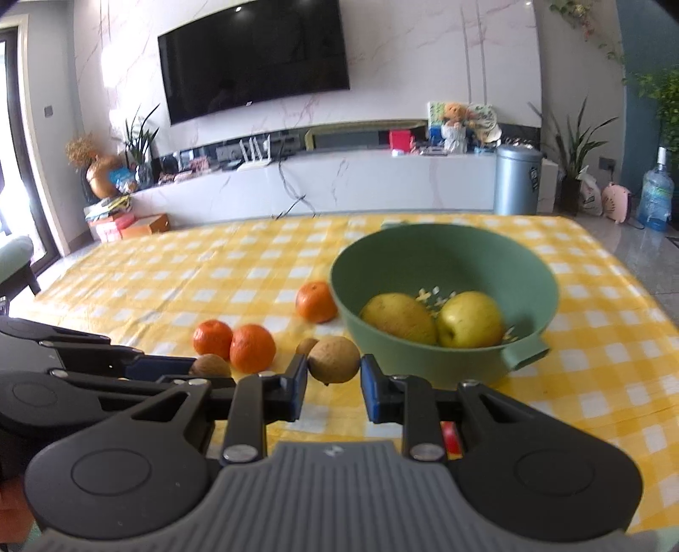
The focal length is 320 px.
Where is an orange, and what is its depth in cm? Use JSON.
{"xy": [253, 345], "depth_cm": 26.7}
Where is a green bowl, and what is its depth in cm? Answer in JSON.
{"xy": [408, 257], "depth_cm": 33.7}
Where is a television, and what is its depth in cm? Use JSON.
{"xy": [258, 50], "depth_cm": 142.0}
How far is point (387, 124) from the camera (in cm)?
169.7
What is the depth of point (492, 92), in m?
1.455
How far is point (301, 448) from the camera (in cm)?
5.7
